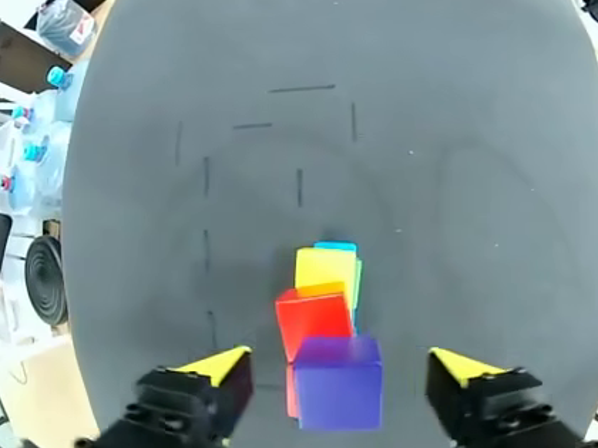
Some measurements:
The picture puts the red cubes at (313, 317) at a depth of 5 inches.
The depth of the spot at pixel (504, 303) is 9 inches.
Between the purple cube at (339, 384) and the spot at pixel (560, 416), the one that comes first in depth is the purple cube at (339, 384).
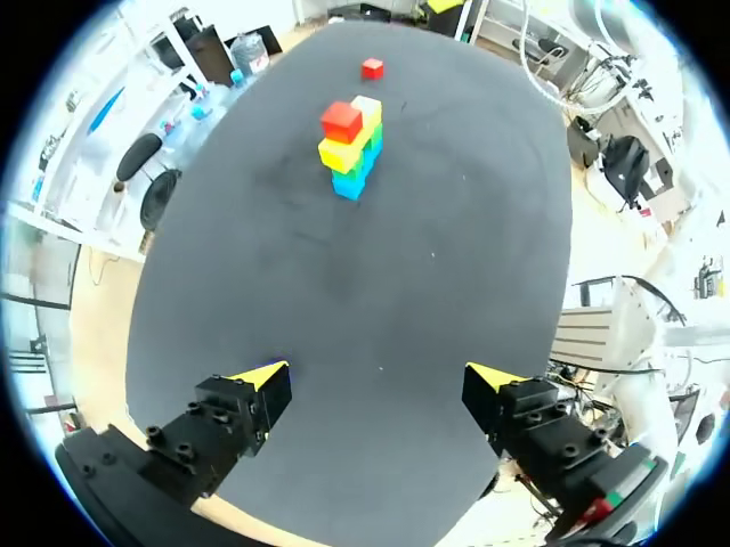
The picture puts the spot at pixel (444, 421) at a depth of 10 inches.
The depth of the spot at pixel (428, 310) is 11 inches.
